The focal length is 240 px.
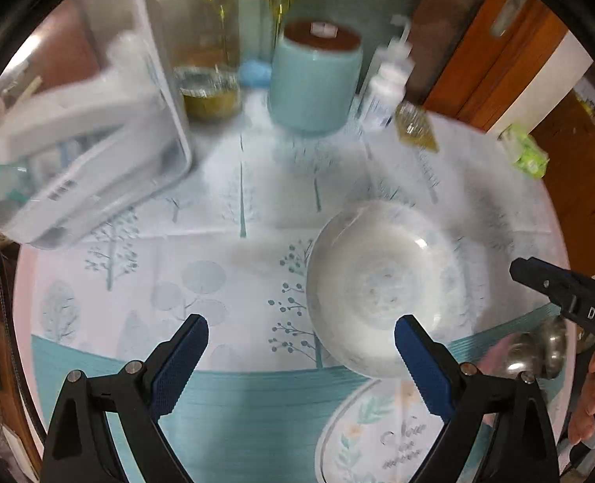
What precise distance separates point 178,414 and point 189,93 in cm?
36.8

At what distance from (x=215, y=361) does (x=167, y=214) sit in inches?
6.41

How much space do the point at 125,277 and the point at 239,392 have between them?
0.166m

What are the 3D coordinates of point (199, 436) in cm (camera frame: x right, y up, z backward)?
(-9.7, -19.0, -16.4)

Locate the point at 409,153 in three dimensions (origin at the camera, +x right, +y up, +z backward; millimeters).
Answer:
(164, 131, -312)

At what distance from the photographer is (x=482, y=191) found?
0.314m

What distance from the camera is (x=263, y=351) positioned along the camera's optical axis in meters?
0.204

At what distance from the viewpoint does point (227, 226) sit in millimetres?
242

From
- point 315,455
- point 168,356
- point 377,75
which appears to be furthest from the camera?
point 377,75

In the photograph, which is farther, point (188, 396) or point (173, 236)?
point (173, 236)

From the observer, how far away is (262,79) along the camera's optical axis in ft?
0.973

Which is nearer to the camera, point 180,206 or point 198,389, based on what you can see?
point 198,389

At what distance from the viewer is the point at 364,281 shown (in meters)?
0.238

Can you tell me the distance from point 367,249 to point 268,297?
115mm

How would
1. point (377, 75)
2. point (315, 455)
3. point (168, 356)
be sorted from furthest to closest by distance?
point (377, 75), point (315, 455), point (168, 356)

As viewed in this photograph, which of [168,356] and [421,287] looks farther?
[421,287]

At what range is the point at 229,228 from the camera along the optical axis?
0.241 meters

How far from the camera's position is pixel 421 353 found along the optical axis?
75 millimetres

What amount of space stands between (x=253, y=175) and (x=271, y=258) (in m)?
0.100

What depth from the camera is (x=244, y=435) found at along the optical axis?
0.564 ft

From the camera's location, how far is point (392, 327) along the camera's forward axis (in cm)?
22.5

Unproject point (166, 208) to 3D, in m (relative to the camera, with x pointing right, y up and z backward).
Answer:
(-0.145, 0.037, -0.240)

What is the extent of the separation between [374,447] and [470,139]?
1.763ft
